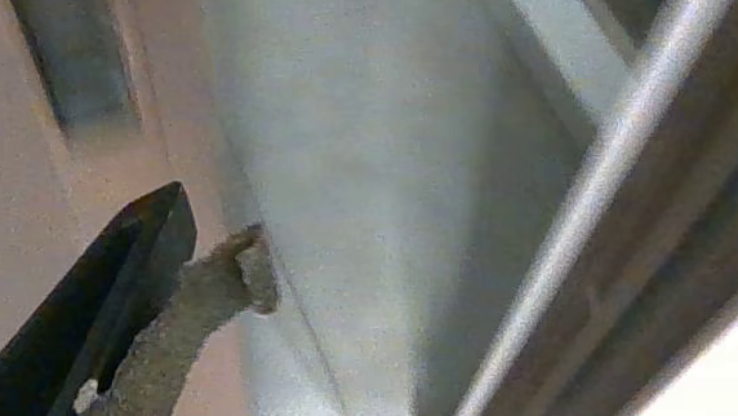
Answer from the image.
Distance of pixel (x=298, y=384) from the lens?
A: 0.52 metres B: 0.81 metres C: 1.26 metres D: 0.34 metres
C

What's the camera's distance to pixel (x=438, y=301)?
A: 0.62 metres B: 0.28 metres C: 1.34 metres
C

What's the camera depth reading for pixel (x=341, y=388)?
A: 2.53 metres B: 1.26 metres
B

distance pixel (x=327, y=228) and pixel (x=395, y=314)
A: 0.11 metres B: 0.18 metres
B

